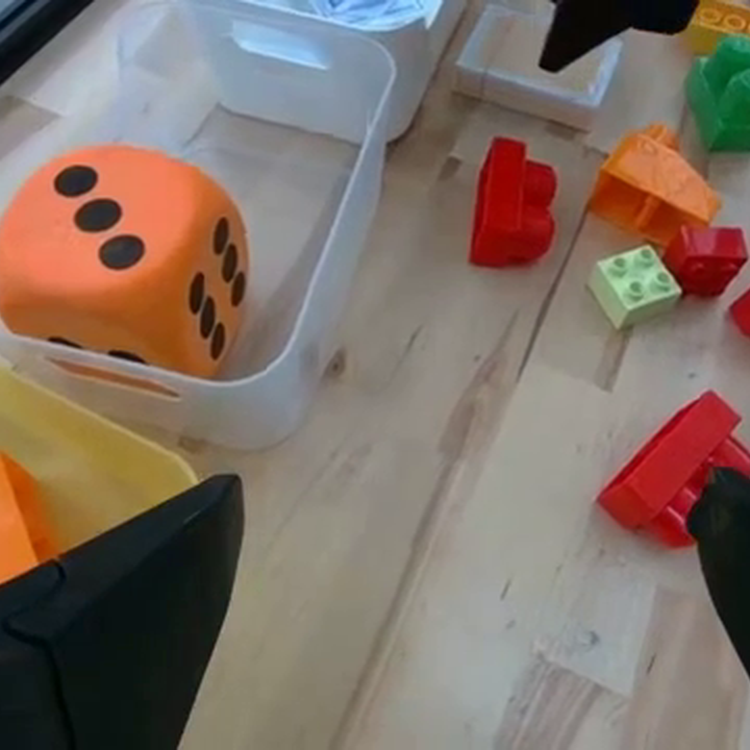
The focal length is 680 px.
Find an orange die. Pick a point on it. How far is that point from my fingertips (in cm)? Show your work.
Where the fingertips would meet: pixel (468, 499), depth ≈ 11.0 cm
Orange die: pixel (119, 242), depth ≈ 25.5 cm
Ahead = object depth − fingertip depth = 25.5 − 11.0 = 14.5 cm
Right of the fingertips ≈ -11.8 cm
Down from the fingertips ≈ -7.2 cm
Distance = √(ahead² + right² + down²) = √(14.5² + (-11.8)² + (-7.2)²) = 20.0 cm
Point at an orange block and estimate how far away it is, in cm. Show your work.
Position in the image: (653, 196)
Opposite edges: (610, 156), (708, 222)
Apparent size = √((708 − 610)² + (222 − 156)²) = 118 px
Actual size ≈ 6.2 cm
Distance from the camera = focal length × actual size ÷ apparent size = 680 × 6.2 ÷ 118 = 35.7 cm
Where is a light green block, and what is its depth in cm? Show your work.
Position in the image: (634, 284)
Opposite edges: (599, 303), (666, 269)
Apparent size = √((666 − 599)² + (303 − 269)²) = 75 px
Actual size ≈ 3.6 cm
Distance from the camera = focal length × actual size ÷ apparent size = 680 × 3.6 ÷ 75 = 32.6 cm
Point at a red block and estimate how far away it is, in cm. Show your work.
Position in the image: (517, 180)
Opposite edges: (509, 264), (523, 144)
Apparent size = √((523 − 509)² + (264 − 144)²) = 121 px
Actual size ≈ 6.5 cm
Distance from the camera = focal length × actual size ÷ apparent size = 680 × 6.5 ÷ 121 = 36.5 cm
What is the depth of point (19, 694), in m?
0.056
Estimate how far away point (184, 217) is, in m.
0.261
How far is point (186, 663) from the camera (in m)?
0.087
